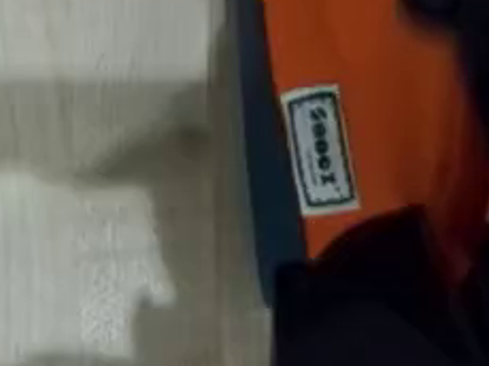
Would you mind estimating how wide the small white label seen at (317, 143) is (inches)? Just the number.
0.6
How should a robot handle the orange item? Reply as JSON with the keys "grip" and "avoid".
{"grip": "close gently and hold it steadily", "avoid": "pulling hard or scraping its surface"}
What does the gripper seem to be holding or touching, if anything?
The dark gripper parts at the lower right seem to be up against an orange item with a dark blue edge, though the view is too dim to be sure it is gripped.
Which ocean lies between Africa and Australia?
The Indian Ocean lies between Africa and Australia.
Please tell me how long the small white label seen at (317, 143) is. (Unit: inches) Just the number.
1.3
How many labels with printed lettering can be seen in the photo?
There is one label with printed lettering.
